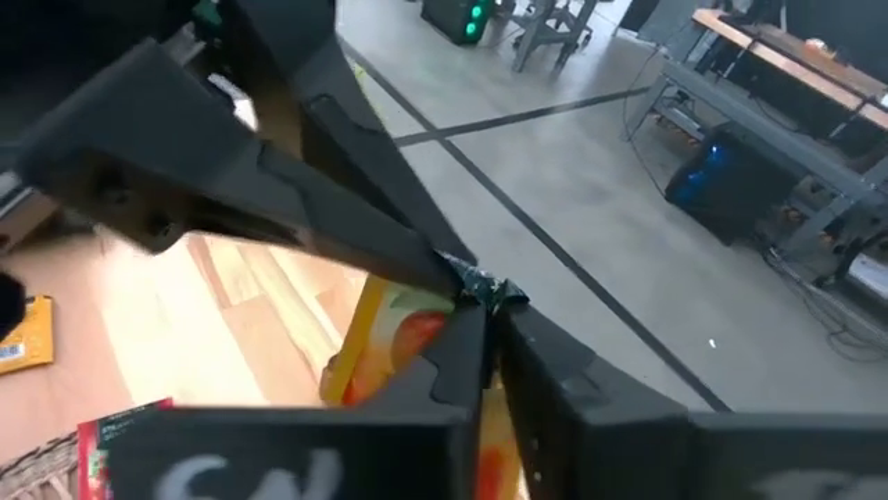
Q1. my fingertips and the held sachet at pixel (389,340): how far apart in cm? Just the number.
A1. 3.1

